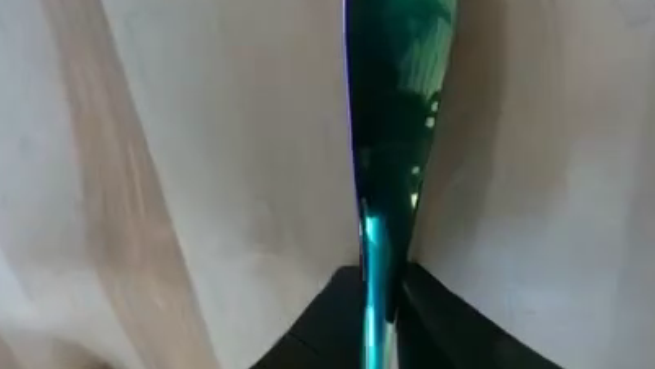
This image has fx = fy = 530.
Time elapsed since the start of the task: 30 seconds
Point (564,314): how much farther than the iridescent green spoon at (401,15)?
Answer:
~2.3cm
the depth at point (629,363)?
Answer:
~9.5cm
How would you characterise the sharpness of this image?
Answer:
Somewhat blurry
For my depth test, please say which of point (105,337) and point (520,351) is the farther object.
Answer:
Point (105,337)
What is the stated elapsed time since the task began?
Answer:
30 seconds
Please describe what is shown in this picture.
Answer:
A shiny, iridescent green metal object, resembling the handle of a utensil, is positioned between black gripper fingers above a pale surface with a wood-like grain.
